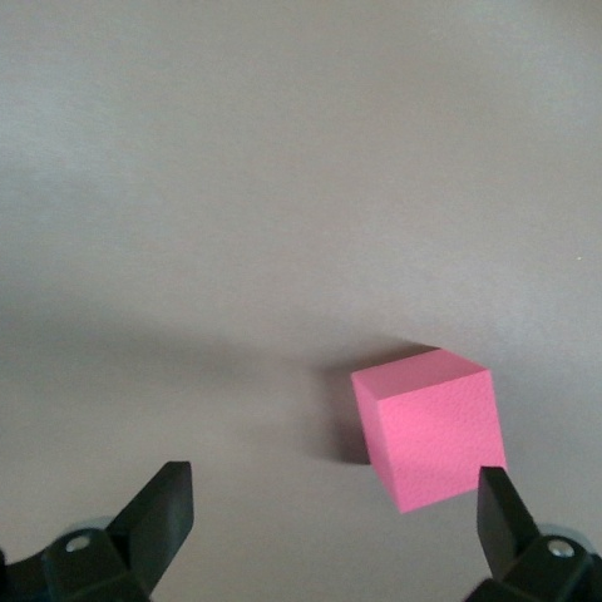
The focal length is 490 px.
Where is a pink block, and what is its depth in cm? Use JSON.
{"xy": [428, 404], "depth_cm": 23.4}
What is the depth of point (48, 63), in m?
0.235
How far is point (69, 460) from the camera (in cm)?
25.4
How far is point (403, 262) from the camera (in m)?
0.284
